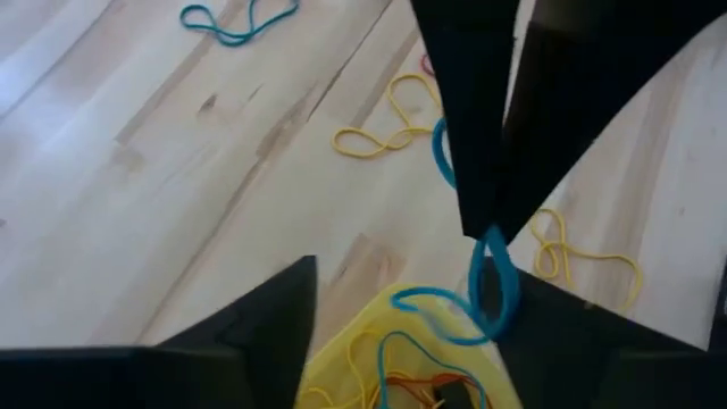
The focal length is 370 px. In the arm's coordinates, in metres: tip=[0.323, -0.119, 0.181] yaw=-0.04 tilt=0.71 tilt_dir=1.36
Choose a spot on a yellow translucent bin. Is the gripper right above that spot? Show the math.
Yellow translucent bin: at (329, 382)
Where the gripper would land: (347, 316)
Gap right in the image ~ -0.012 m
Gap up in the image ~ -0.046 m
Image right, in the arm's axes = (cos(yaw), sin(yaw)) = (cos(-0.04), sin(-0.04)) = (0.999, -0.040)
Image up, in the arm's axes = (-sin(yaw), cos(yaw)) = (0.040, 0.999)
Move = gap right * image right + gap up * image up = -0.012 * (0.999, -0.040) + (-0.046) * (0.040, 0.999) = (-0.014, -0.045) m
Goal = tip + move = (0.323, -0.119) + (-0.014, -0.045) = (0.309, -0.164) m
Distance to move = sqrt((-0.014)**2 + (-0.045)**2) = 0.047 m
Lined up (within 0.02 m)? 0.047 >= 0.02, so no
